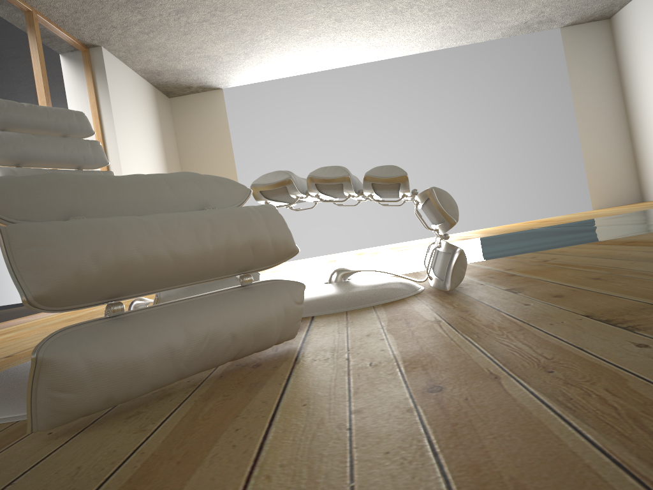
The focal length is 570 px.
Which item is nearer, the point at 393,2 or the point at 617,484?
the point at 617,484

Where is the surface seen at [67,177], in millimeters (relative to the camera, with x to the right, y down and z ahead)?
(-430, -84, 941)

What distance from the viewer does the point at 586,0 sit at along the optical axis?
6.61 m

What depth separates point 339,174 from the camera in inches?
62.2

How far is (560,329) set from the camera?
91cm

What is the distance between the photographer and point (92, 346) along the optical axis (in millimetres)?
794

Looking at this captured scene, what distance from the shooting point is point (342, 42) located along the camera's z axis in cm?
661

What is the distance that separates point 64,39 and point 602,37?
6498 mm

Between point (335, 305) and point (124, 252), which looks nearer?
point (124, 252)

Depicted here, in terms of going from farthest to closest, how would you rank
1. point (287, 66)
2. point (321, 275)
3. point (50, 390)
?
point (287, 66) → point (321, 275) → point (50, 390)

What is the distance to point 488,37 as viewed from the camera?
7388mm

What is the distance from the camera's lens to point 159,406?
86 cm

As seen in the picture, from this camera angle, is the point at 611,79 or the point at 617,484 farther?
the point at 611,79

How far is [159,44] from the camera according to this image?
5.77m

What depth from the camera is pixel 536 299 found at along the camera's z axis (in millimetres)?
1242

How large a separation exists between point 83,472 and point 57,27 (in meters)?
5.22

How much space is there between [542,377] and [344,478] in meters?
0.31

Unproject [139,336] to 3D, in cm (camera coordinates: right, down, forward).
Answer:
(-28, 16, 85)

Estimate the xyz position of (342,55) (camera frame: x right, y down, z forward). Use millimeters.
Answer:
(204, -2164, 7080)

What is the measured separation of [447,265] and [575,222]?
3.51 meters

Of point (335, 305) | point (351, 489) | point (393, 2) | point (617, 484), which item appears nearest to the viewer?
point (617, 484)

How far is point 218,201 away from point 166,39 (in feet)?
16.6

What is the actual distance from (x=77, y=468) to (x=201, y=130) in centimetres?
731
